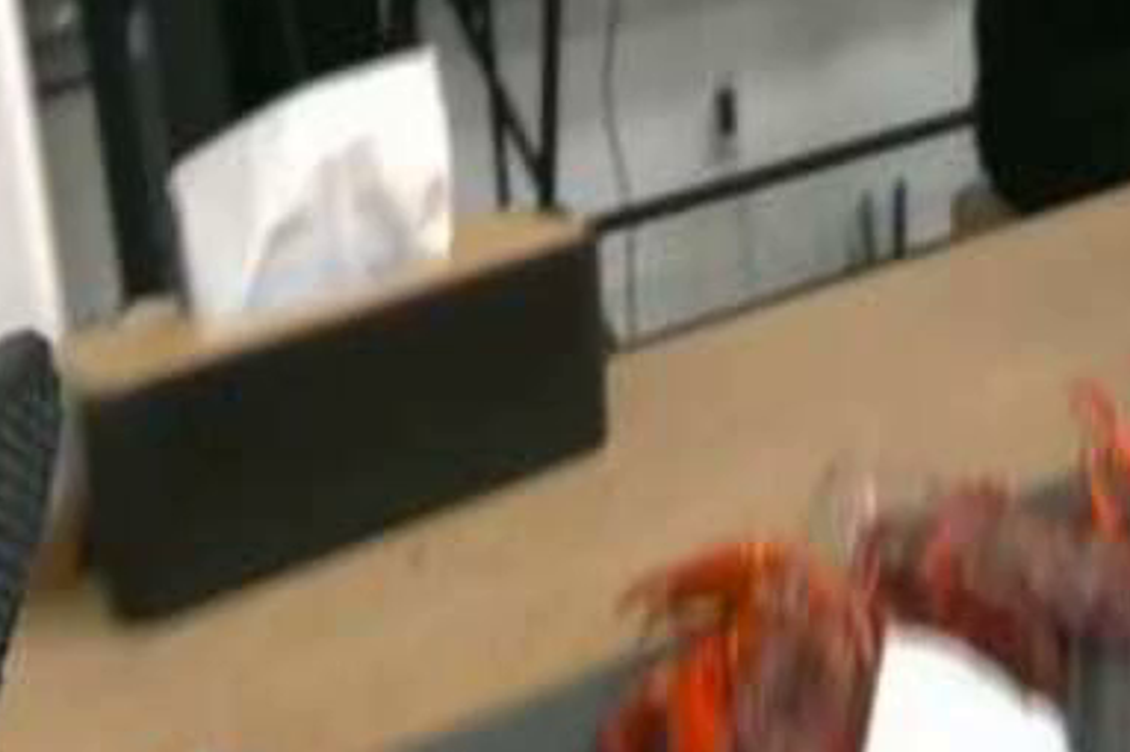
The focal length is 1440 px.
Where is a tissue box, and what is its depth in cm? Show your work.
Position in the image: (255, 443)
Opposite edges: (83, 484), (602, 335)
Span in pixels = sqrt((602 - 83)^2 + (484 - 335)^2) = 540 px
True span ≈ 22.3 cm
Distance from the camera = focal length * true span / span in pixels = 1440 * 22.3 / 540 = 59.5 cm
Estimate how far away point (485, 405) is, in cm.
61.8
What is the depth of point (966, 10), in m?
3.257
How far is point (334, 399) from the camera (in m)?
0.587
